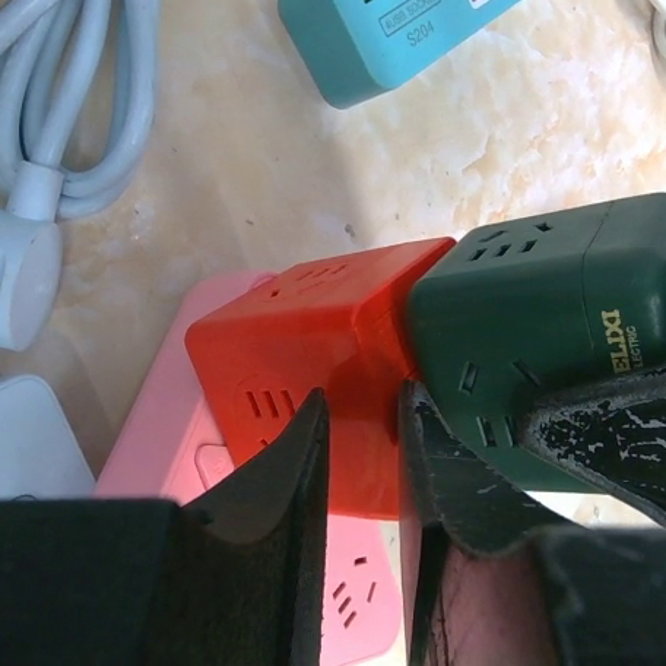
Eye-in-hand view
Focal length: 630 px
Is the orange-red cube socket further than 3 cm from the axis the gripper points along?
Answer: nope
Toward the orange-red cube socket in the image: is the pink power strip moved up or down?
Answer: up
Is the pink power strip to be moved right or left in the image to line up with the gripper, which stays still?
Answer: right
